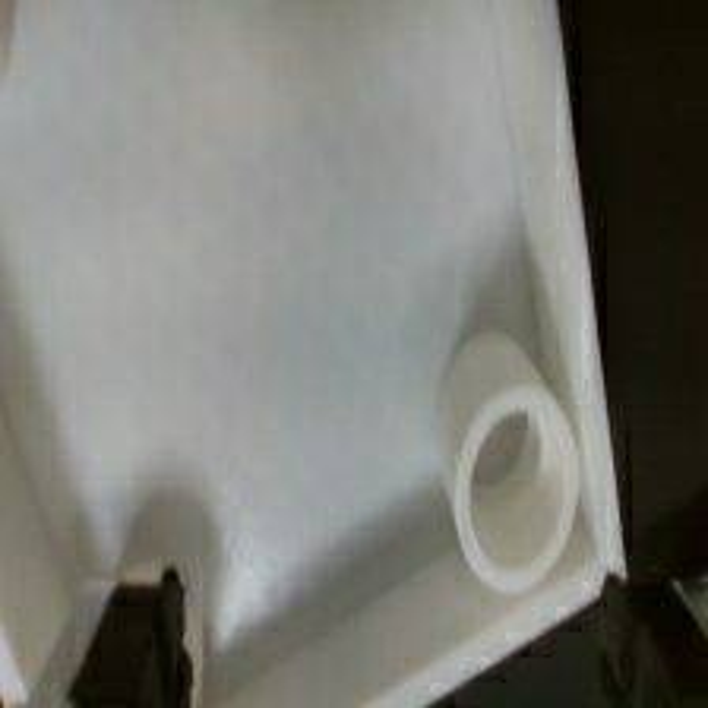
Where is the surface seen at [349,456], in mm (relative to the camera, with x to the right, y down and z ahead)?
(-3, 19, 156)

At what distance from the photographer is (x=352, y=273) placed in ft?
0.481

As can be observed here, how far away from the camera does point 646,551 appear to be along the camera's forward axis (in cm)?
17.4

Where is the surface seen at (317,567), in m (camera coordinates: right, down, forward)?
(-0.013, 0.040, 0.162)

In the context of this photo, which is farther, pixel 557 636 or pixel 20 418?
pixel 557 636

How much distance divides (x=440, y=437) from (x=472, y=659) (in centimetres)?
3.6

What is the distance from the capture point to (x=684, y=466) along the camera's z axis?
16.9 cm

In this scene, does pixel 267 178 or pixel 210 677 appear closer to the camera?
pixel 267 178

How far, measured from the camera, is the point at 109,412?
0.149 metres

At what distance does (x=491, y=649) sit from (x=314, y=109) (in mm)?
98

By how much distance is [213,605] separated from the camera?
0.162 m

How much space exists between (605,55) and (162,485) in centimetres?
14.8

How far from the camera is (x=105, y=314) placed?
14.4cm

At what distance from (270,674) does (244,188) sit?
0.090 m

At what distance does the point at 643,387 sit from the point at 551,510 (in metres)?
0.049

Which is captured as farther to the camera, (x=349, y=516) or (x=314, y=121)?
(x=349, y=516)

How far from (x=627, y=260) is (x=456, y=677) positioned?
0.087 metres

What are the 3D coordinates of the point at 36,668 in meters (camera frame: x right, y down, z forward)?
(-0.088, 0.049, 0.136)

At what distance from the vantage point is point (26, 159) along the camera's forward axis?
135 mm

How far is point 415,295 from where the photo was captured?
0.149m

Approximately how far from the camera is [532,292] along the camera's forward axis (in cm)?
15.1
